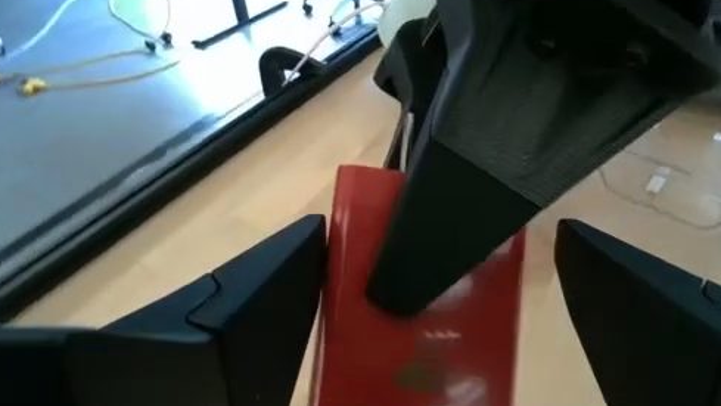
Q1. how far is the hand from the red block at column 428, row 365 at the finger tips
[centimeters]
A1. 3 centimeters

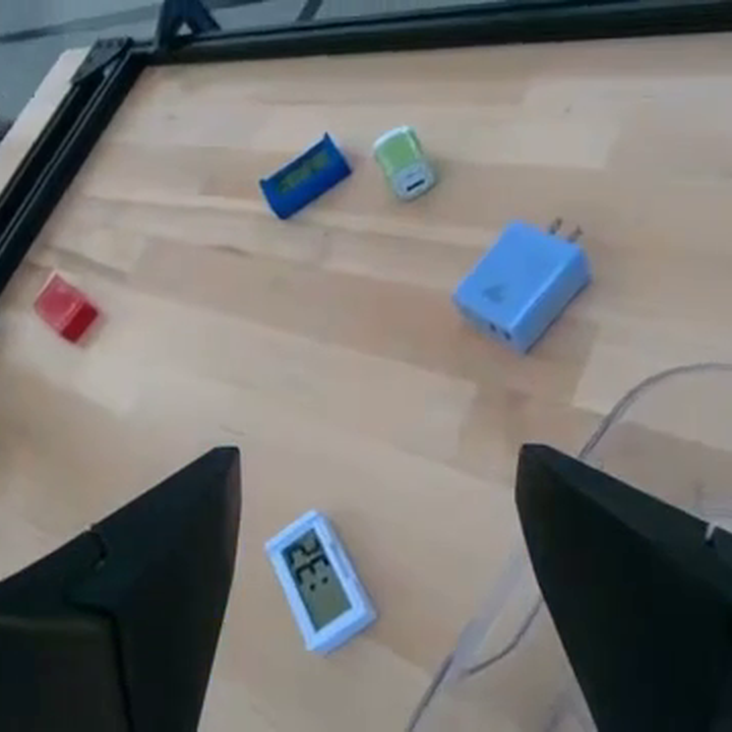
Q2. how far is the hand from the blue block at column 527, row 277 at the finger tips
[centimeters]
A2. 25 centimeters

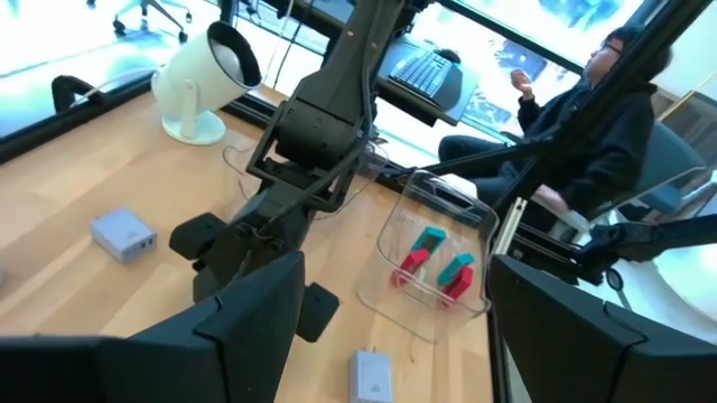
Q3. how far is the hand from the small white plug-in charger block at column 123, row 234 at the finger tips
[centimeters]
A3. 43 centimeters

